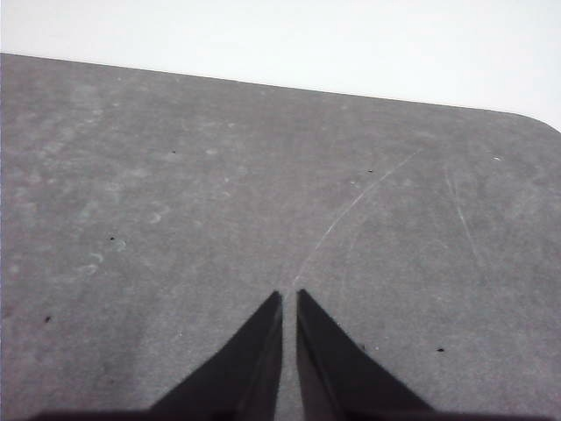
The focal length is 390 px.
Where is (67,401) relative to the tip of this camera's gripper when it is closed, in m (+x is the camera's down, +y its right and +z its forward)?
(0.069, -0.114, 0.080)

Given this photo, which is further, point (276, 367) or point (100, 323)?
point (100, 323)

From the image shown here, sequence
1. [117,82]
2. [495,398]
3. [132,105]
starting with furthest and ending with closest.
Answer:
[117,82]
[132,105]
[495,398]

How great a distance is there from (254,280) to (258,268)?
0.50 inches

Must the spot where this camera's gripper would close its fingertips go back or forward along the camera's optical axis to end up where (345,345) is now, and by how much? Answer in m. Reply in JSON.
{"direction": "back", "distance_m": 0.035}

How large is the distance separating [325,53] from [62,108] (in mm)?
402

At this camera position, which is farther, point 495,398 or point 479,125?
point 479,125

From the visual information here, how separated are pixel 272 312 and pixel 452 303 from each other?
9.36 inches

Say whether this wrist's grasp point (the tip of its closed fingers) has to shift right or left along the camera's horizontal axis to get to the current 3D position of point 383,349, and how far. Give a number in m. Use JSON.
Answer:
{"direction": "right", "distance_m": 0.061}

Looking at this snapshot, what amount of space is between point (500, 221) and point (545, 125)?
419 mm

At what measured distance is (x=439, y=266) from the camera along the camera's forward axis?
0.336m

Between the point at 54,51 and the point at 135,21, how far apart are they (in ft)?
0.484

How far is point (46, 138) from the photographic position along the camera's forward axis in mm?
430

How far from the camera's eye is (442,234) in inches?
14.84

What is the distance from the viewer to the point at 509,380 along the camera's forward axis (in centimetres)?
25.0

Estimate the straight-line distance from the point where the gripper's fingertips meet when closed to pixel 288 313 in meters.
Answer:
0.154

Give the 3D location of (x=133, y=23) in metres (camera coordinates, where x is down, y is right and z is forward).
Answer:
(-0.293, -0.242, 0.626)

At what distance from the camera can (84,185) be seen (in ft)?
1.200

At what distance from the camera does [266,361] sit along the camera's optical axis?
0.087 meters

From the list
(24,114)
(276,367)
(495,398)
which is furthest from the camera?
(24,114)

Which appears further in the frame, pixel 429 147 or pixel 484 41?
pixel 484 41

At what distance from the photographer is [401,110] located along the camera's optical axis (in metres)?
0.674

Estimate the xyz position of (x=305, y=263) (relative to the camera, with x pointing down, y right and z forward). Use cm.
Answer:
(4.3, 1.4, 31.6)

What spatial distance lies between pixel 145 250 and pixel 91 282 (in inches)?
1.78

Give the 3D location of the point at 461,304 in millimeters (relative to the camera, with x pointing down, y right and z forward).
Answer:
(73, 132, 301)

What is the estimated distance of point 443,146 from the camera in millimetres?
562

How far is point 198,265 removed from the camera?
0.299 metres
